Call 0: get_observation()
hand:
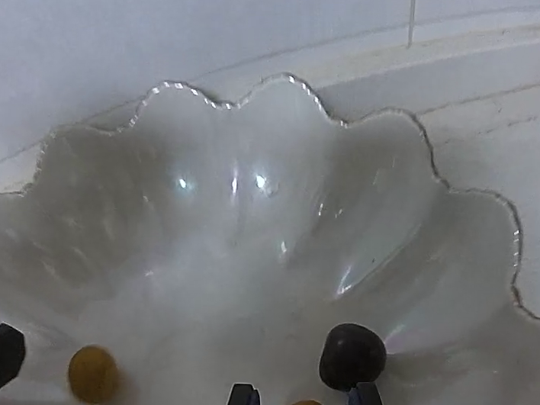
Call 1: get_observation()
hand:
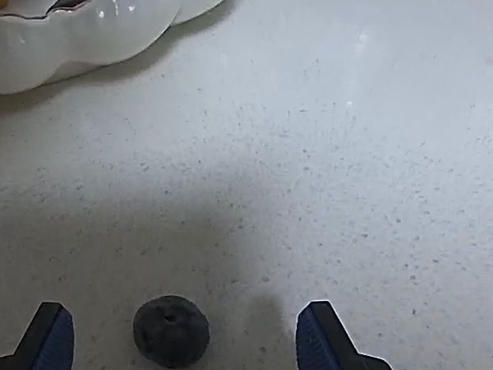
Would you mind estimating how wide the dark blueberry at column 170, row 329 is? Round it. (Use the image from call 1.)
The dark blueberry at column 170, row 329: about 2 cm.
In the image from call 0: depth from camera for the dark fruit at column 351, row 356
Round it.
It's roughly 19 cm from the lens.
